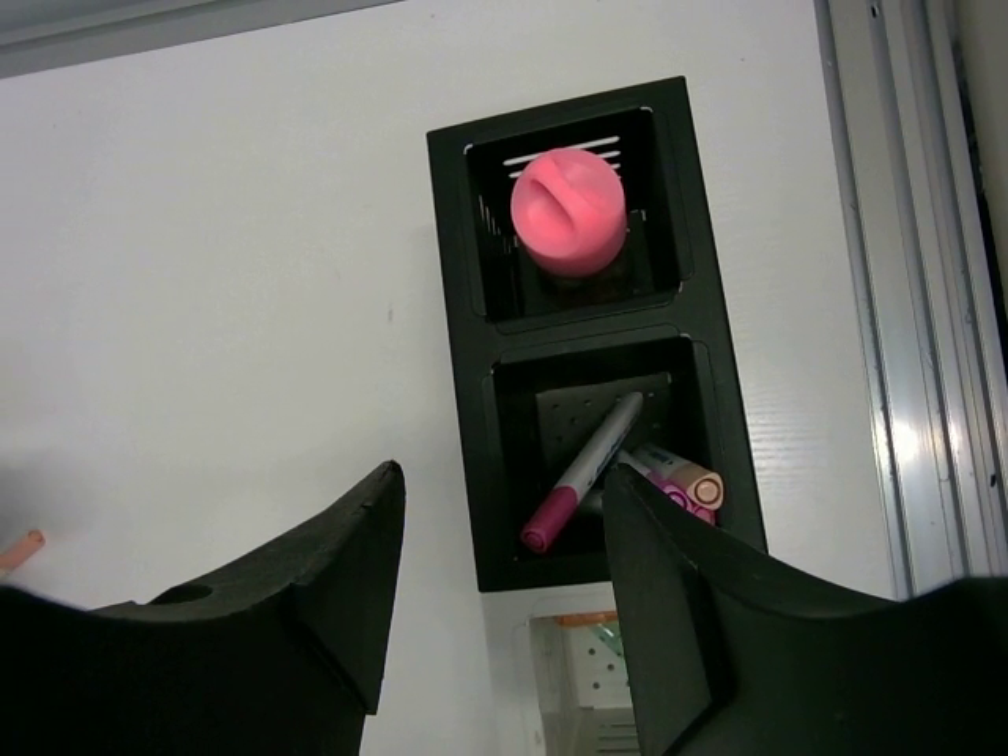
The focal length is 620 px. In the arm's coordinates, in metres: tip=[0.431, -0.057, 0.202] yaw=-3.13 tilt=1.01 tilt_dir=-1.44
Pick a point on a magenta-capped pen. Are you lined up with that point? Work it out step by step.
Magenta-capped pen: pixel (580, 474)
Where the gripper would land, going straight down: (557, 474)
Gap right in the image ~ 0.009 m
Gap up in the image ~ 0.000 m
Image right, in the arm's axes = (cos(yaw), sin(yaw)) = (cos(-3.13), sin(-3.13)) = (-1.000, -0.012)
Image up, in the arm's axes = (-sin(yaw), cos(yaw)) = (0.012, -1.000)
Move = gap right * image right + gap up * image up = 0.009 * (-1.000, -0.012) + 0.000 * (0.012, -1.000) = (-0.009, 0.000) m
Target = tip + move = (0.431, -0.057) + (-0.009, 0.000) = (0.422, -0.057) m
Distance to move = sqrt((-0.009)**2 + 0.000**2) = 0.009 m
Lined up (within 0.02 m)? 0.009 < 0.02, so yes
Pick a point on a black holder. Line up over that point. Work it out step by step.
Black holder: pixel (476, 356)
Where the gripper would land, going straight down: (557, 474)
Gap right in the image ~ -0.028 m
Gap up in the image ~ 0.045 m
Image right, in the arm's axes = (cos(yaw), sin(yaw)) = (cos(-3.13), sin(-3.13)) = (-1.000, -0.012)
Image up, in the arm's axes = (-sin(yaw), cos(yaw)) = (0.012, -1.000)
Move = gap right * image right + gap up * image up = -0.028 * (-1.000, -0.012) + 0.045 * (0.012, -1.000) = (0.029, -0.045) m
Target = tip + move = (0.431, -0.057) + (0.029, -0.045) = (0.460, -0.102) m
Distance to move = sqrt(0.029**2 + (-0.045)**2) = 0.054 m
Lined up before moving (within 0.02 m)? 0.054 >= 0.02, so no
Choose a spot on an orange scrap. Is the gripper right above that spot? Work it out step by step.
Orange scrap: pixel (19, 545)
Where the gripper would land, going straight down: (557, 474)
Gap right in the image ~ -0.378 m
Gap up in the image ~ -0.045 m
Image right, in the arm's axes = (cos(yaw), sin(yaw)) = (cos(-3.13), sin(-3.13)) = (-1.000, -0.012)
Image up, in the arm's axes = (-sin(yaw), cos(yaw)) = (0.012, -1.000)
Move = gap right * image right + gap up * image up = -0.378 * (-1.000, -0.012) + (-0.045) * (0.012, -1.000) = (0.377, 0.050) m
Target = tip + move = (0.431, -0.057) + (0.377, 0.050) = (0.808, -0.007) m
Distance to move = sqrt(0.377**2 + 0.050**2) = 0.380 m
Lined up (within 0.02 m)? 0.380 >= 0.02, so no
